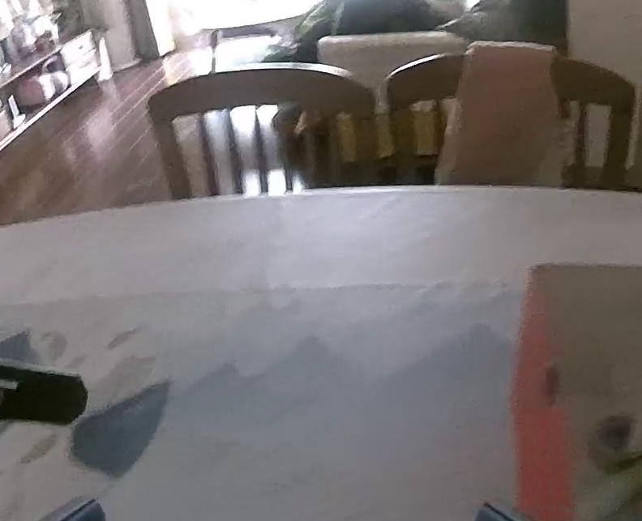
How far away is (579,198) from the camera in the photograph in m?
0.59

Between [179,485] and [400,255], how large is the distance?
282 millimetres

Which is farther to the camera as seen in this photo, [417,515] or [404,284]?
[404,284]

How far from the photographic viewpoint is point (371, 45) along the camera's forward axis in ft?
5.74

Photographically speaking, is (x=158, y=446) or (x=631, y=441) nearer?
(x=631, y=441)

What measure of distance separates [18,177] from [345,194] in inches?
116.63

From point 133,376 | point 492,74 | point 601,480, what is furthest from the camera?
point 492,74

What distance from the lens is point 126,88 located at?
4.06m

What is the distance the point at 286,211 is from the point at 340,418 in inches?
11.33

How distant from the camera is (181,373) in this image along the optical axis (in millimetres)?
440

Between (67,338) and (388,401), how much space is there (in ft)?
0.94

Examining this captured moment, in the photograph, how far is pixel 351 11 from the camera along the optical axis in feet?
6.48

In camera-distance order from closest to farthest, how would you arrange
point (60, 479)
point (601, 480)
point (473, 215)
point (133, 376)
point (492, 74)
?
point (601, 480), point (60, 479), point (133, 376), point (473, 215), point (492, 74)

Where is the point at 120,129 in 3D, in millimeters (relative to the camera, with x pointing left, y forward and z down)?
(1173, 3423, -815)

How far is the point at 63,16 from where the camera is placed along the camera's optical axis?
12.310ft

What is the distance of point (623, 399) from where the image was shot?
1.183 ft

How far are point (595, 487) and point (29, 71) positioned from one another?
3.81 m

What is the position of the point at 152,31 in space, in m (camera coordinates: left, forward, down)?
(1.235, 4.263, -1.788)

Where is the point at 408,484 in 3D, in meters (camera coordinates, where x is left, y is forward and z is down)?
(-0.053, 0.336, 0.130)

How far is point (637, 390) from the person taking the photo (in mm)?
361

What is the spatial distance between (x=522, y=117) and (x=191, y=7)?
3.96m

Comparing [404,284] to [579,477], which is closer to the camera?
[579,477]

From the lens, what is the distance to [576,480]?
315 millimetres
